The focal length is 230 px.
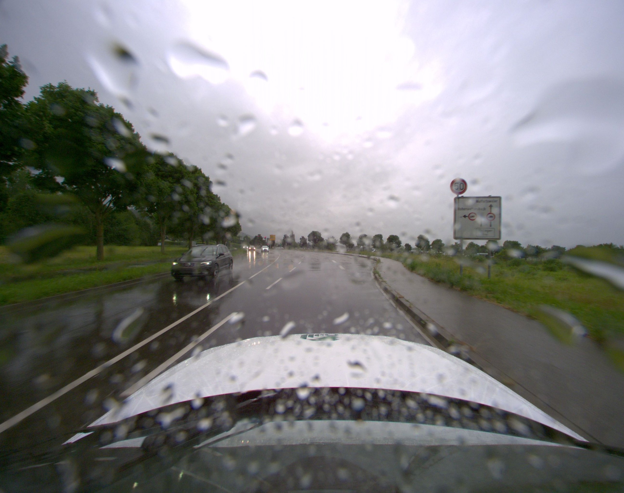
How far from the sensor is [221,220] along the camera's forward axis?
43056 millimetres

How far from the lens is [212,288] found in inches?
441

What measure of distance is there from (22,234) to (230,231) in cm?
3482

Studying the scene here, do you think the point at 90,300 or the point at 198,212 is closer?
the point at 90,300

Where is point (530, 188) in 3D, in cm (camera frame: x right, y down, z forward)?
(682, -178, 744)

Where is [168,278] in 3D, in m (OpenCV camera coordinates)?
(-8.22, 1.82, 12.97)

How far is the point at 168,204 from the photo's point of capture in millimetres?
25775

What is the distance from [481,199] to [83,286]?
545 inches

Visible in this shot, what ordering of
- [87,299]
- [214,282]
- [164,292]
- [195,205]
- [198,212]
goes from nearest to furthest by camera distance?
[87,299]
[214,282]
[164,292]
[195,205]
[198,212]

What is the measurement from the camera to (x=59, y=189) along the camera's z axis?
52.5 ft

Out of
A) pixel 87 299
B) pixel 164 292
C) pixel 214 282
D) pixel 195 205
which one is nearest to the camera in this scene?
pixel 87 299

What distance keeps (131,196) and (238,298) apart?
54.7 ft

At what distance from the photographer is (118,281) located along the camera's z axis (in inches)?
368

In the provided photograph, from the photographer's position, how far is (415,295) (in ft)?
21.1

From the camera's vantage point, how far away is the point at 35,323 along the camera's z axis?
20.7ft

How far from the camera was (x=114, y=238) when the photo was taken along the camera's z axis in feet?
214

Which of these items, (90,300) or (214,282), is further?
(214,282)

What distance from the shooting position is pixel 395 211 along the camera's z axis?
910cm

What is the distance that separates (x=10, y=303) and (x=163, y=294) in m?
23.1

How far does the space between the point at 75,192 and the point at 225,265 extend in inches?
482

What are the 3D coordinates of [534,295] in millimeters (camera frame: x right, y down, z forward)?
(5308, 1216, 5690)

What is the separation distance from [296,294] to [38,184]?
1866 cm

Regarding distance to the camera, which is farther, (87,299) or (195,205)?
(195,205)
